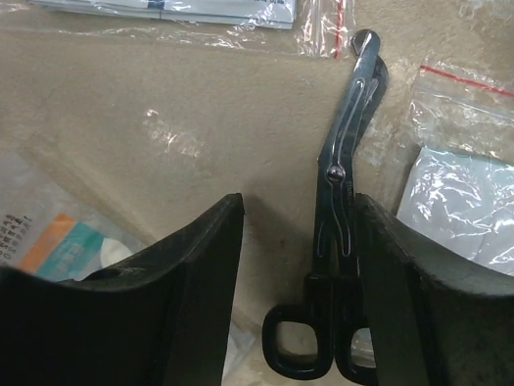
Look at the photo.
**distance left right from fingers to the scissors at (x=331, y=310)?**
right: 0.5 in

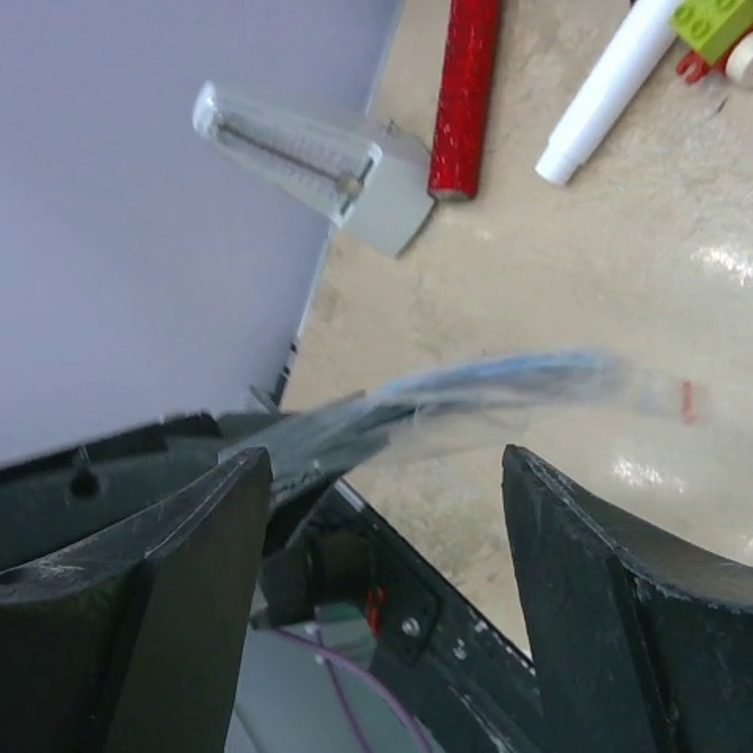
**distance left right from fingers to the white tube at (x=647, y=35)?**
right: 6.2 in

